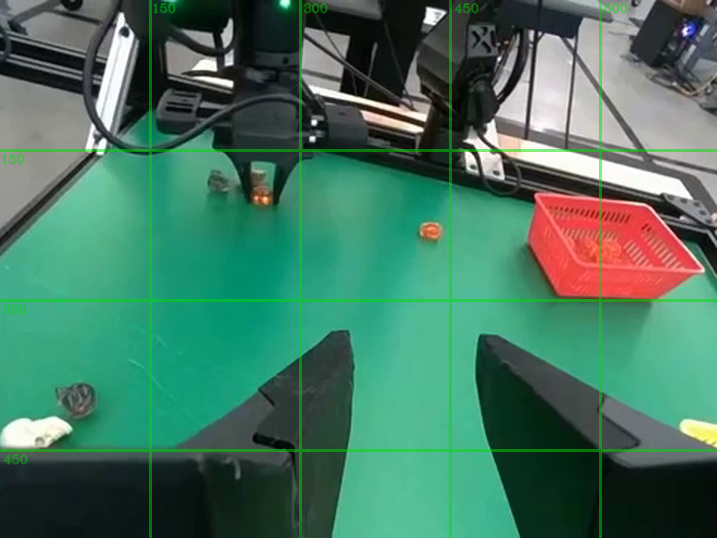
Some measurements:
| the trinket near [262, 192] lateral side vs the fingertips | left |
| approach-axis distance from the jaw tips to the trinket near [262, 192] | 398mm |
